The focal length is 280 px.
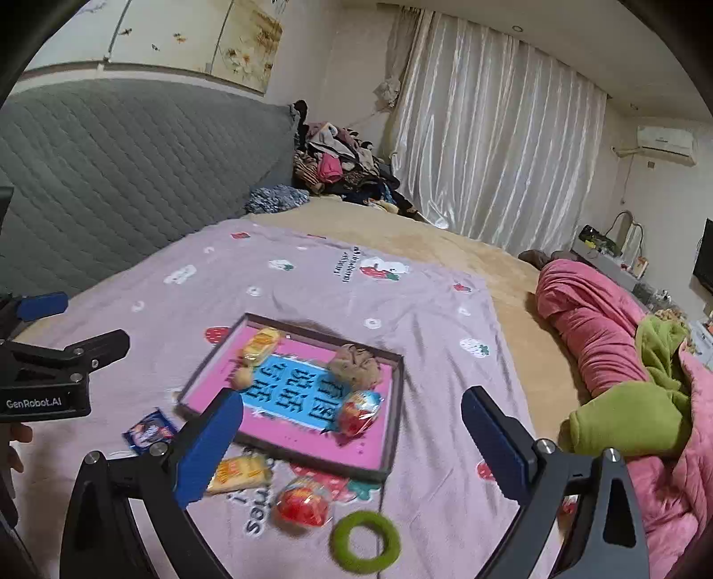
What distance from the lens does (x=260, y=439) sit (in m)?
0.298

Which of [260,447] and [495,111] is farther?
[495,111]

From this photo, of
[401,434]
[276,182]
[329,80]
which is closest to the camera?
[401,434]

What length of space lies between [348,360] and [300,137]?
1.863m

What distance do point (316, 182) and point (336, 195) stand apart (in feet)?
0.630

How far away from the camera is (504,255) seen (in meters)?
1.383

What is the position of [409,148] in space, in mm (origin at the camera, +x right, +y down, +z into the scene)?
(506, -1481, 2139)

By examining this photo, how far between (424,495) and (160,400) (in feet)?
1.301

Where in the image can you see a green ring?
(366, 541)

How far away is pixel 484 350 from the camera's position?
1.876ft

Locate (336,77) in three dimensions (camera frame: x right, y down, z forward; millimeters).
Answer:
(-171, -2294, 1947)

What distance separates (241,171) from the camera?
1.081 meters

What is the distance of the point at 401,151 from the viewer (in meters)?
2.169

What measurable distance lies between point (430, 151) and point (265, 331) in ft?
7.673

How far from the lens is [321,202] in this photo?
1488 mm

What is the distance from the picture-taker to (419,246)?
3.700 feet

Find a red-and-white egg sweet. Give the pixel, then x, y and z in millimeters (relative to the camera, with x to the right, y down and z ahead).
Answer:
(304, 506), at (-49, 192, 217)

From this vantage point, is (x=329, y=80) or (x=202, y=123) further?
(x=329, y=80)

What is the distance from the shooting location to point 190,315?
485 mm
